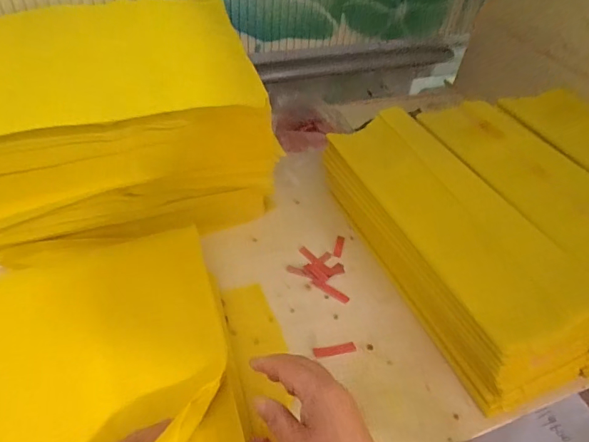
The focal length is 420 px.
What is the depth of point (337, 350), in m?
0.456
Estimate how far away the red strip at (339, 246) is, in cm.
57.6
